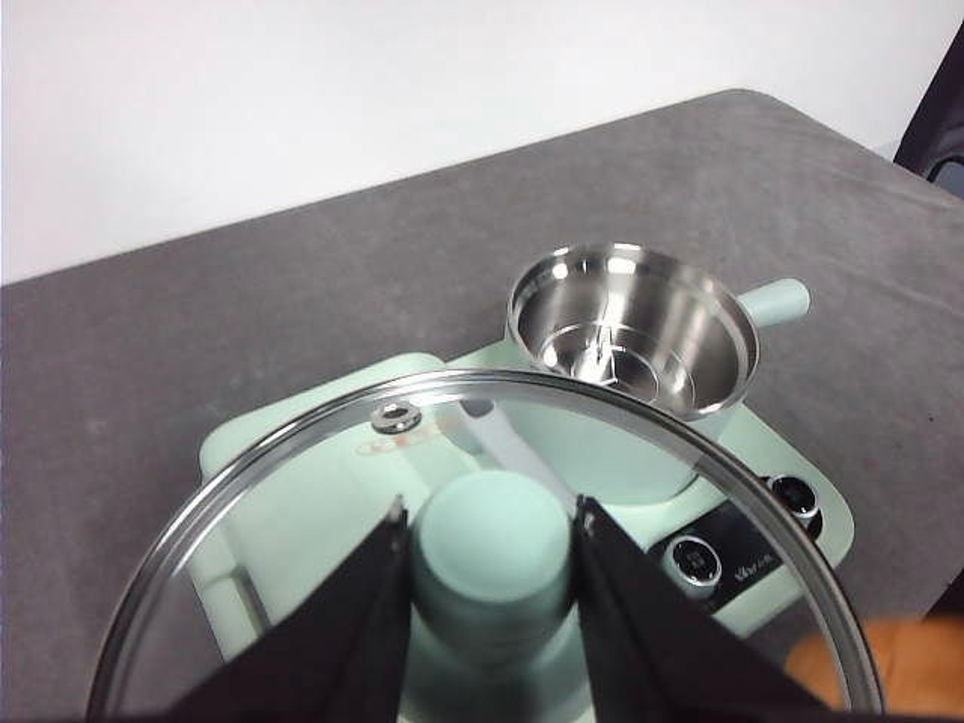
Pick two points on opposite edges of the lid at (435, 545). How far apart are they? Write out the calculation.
True span: about 15.0 cm
Opposite edges: (152, 548), (812, 542)
Span in pixels = sqrt((812 - 152)^2 + (548 - 542)^2) = 660 px
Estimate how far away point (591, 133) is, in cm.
89.1
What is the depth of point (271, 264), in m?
0.66
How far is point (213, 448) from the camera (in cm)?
40.5
